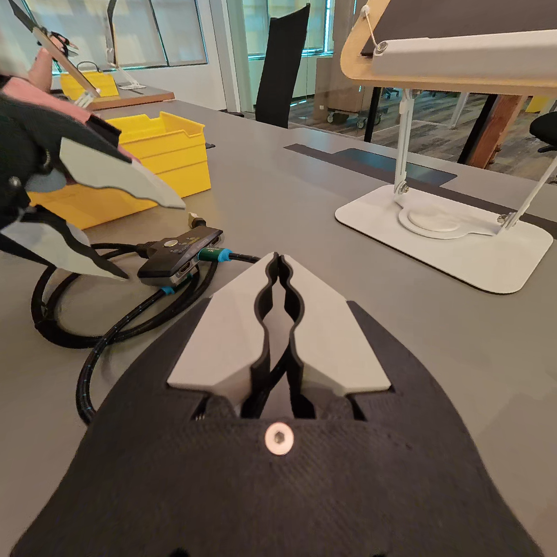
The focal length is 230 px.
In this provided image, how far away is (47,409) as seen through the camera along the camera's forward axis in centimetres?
17.0

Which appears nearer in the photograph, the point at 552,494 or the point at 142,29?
the point at 552,494

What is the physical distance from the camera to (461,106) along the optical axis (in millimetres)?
3041

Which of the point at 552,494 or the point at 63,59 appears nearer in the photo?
the point at 552,494

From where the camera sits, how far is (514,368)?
0.578ft

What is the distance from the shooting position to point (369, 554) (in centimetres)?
3.7

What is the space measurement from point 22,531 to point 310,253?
0.29 meters

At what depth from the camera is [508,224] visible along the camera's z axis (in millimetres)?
271

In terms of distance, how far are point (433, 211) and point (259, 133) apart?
2.057 feet

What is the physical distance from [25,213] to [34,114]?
0.08 m

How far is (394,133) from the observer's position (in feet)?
10.29

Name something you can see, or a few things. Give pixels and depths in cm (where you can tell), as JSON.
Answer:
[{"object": "green HDMI plug", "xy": [211, 250], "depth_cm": 23.4}, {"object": "black chair", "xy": [283, 66], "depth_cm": 104.0}, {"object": "blue collar", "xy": [167, 290], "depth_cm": 24.1}, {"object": "grey table", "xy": [301, 195], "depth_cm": 40.4}, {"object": "yellow bin", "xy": [168, 156], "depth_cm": 36.6}, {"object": "braided cable", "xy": [244, 257]}]

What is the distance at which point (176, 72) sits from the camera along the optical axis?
4.04 meters

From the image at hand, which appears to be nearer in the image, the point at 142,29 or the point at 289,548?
the point at 289,548

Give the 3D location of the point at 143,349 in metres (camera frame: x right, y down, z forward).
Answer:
(-0.117, 0.061, 0.202)

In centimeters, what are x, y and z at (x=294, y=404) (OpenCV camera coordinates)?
(1.1, 8.9, 16.5)

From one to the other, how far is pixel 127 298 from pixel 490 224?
444 millimetres

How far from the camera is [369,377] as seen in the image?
66 mm
